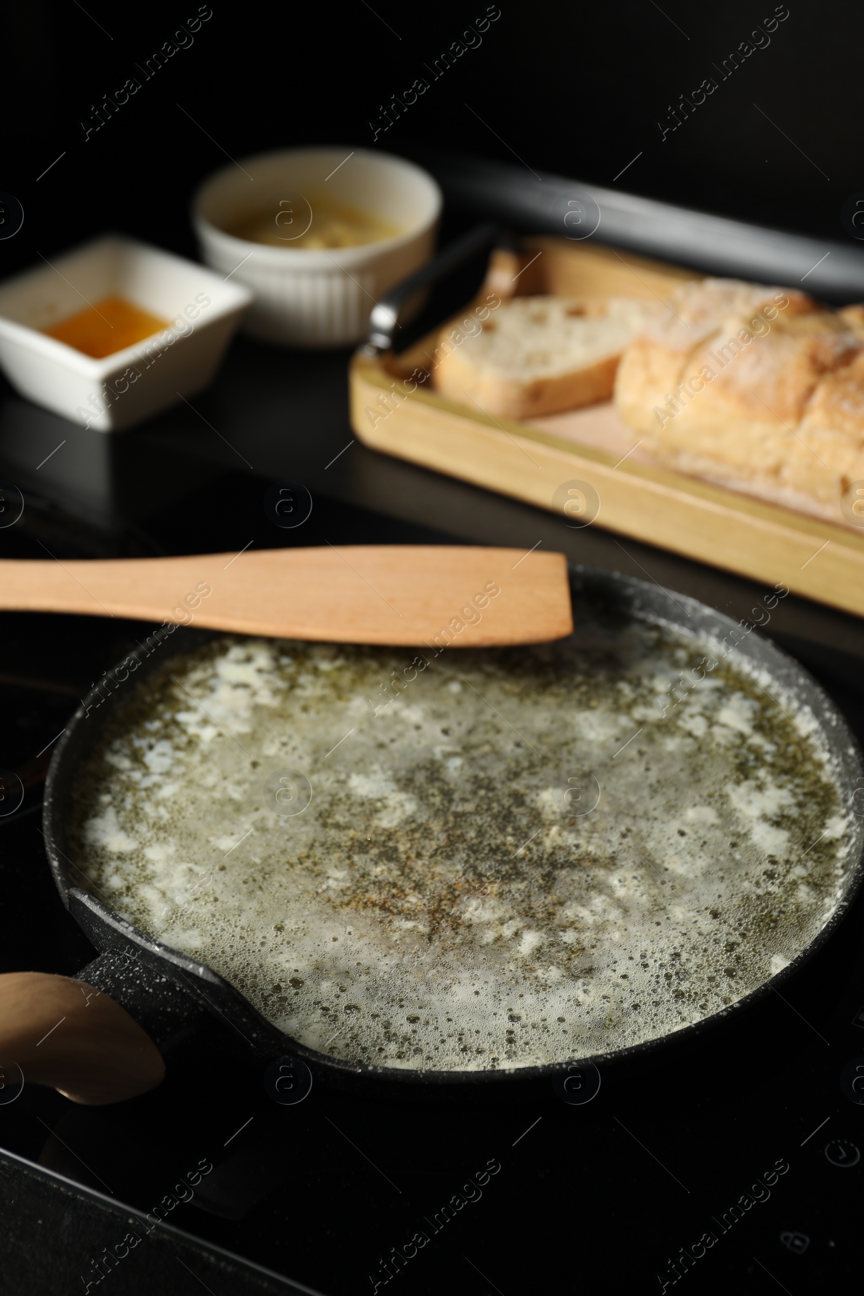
40 mm of clearance, enough for the white fluted ramekin? Write 1 for yes and 0 for no.
Answer: 0
